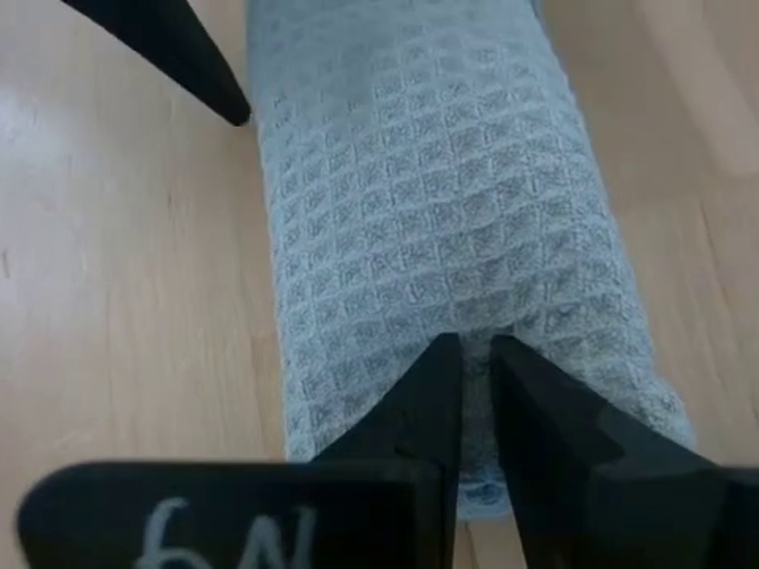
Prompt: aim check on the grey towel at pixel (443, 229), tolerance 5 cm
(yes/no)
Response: yes

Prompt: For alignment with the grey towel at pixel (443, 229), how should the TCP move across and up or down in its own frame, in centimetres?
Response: left by 0.5 cm, then up by 2.5 cm

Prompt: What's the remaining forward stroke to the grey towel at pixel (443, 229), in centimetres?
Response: 2.4 cm

